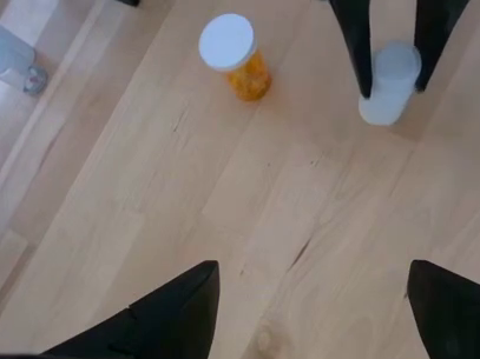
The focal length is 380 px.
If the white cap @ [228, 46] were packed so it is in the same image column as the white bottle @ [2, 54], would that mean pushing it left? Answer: Yes
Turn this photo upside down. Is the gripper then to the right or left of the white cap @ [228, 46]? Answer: Left
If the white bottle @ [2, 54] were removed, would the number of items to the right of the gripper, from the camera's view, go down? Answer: No
